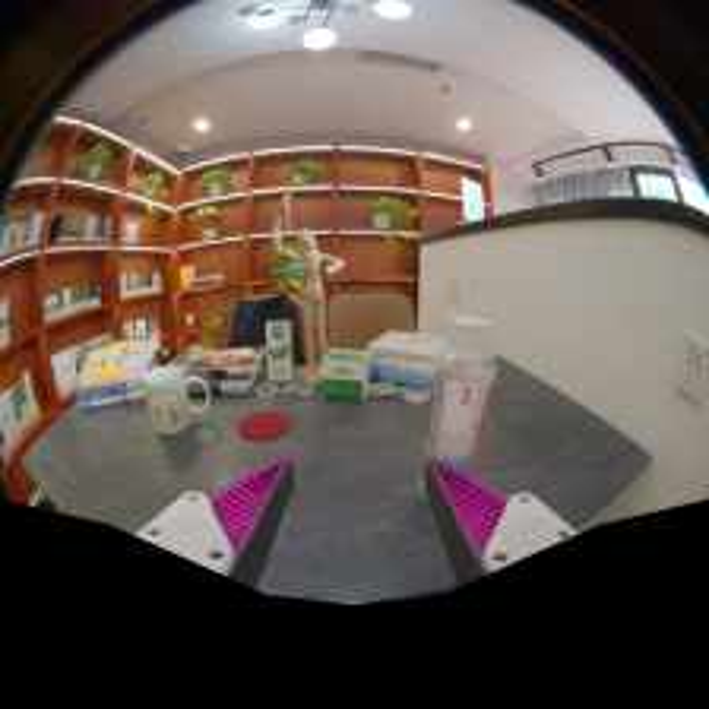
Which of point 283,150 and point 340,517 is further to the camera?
point 283,150

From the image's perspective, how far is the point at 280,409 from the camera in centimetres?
48.1

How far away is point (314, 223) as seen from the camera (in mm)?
2363

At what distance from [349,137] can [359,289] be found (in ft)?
5.094

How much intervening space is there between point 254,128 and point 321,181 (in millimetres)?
893

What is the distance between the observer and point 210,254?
2.330 metres

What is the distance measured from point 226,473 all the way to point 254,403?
0.680 feet

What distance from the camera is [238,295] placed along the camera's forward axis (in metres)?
2.478

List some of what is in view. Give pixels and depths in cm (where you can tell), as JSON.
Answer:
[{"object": "pale mug", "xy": [175, 397], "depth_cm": 36.7}, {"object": "dark grey table", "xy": [349, 476], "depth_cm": 31.6}, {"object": "flat packet", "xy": [409, 359], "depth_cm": 55.7}, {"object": "clear plastic bottle", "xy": [466, 400]}]

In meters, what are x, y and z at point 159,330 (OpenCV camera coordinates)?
(-1.928, -0.218, 2.204)

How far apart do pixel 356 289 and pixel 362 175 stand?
1.162 meters

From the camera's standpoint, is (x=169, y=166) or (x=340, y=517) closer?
(x=340, y=517)

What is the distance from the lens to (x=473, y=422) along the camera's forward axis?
0.720ft

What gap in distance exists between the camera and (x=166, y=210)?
75.49 inches

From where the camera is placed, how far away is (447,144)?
6.659ft

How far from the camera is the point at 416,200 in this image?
2.375 metres

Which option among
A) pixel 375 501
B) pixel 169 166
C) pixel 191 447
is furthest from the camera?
pixel 169 166

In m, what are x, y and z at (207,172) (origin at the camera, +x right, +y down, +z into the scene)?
(-1.550, -1.878, 2.082)
